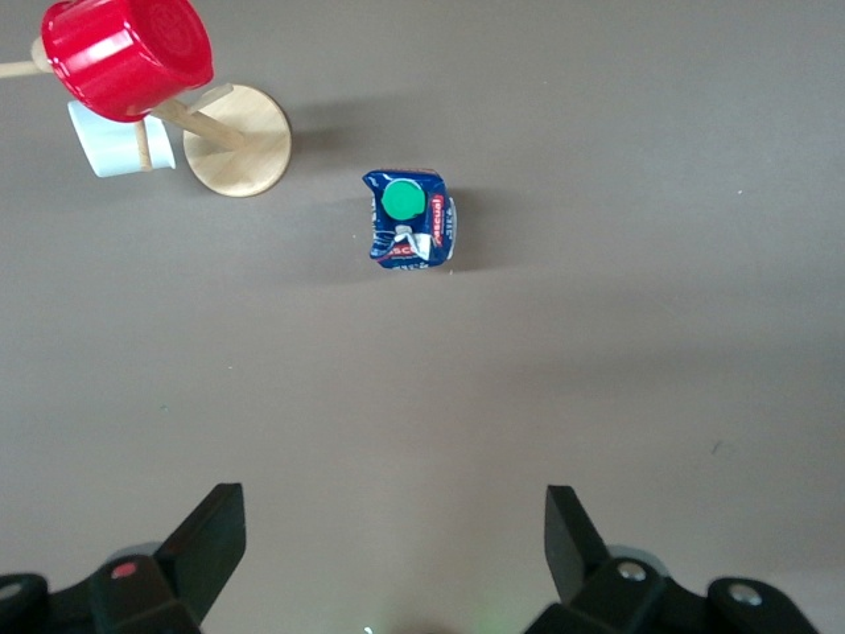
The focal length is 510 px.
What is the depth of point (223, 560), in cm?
13.7
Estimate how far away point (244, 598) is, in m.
0.694
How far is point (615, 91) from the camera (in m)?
0.567
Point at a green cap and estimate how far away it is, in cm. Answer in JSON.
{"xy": [403, 198], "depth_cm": 41.1}
